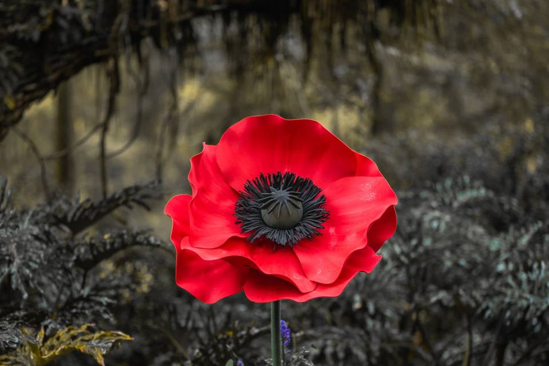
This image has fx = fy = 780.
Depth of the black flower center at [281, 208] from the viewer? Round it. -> 1.9 meters
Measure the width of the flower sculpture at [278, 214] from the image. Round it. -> 0.6 meters
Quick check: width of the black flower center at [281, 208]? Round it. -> 0.2 meters
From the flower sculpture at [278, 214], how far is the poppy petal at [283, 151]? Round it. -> 0.3 meters
